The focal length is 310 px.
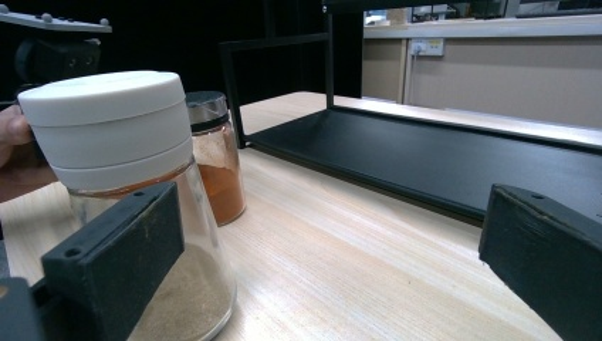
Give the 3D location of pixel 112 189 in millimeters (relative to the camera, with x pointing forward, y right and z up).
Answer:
(116, -71, -7)

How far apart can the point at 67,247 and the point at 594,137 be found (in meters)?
0.528

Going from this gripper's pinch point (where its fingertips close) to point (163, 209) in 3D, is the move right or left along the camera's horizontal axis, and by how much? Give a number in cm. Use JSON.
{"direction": "left", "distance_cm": 4.4}

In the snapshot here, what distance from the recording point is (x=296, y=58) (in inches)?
57.78

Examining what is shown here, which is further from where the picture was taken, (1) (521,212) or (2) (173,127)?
(2) (173,127)

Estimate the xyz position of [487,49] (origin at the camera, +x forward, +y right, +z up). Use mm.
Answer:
(1390, 855, 558)

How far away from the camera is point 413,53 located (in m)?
1.617

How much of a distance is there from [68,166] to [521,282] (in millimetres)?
147

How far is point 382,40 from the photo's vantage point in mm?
1726

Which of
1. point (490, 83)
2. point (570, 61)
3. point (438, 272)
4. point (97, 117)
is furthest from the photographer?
point (490, 83)

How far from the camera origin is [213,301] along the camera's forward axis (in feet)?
0.519

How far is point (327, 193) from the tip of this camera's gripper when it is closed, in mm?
188

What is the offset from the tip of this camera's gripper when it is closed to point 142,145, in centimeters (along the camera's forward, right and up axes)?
(0.2, -6.7, 1.8)

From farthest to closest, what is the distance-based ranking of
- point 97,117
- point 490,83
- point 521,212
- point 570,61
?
point 490,83
point 570,61
point 97,117
point 521,212

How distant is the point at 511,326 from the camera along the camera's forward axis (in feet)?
0.527

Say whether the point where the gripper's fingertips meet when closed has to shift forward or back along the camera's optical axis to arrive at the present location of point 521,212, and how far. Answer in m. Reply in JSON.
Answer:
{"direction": "back", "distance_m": 0.037}

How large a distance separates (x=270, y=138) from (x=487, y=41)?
4.660ft

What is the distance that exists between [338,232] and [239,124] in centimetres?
23.0

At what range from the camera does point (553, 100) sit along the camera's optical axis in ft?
4.233

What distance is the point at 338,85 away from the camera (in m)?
1.505

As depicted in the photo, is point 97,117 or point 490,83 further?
point 490,83

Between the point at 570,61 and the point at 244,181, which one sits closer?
the point at 244,181

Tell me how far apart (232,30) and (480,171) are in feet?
4.373

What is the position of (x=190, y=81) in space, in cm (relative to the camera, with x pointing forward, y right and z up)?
(131.5, -46.5, 38.6)

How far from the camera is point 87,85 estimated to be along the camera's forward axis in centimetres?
11.3

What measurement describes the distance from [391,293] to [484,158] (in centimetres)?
22.8

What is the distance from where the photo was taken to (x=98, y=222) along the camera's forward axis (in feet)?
0.214
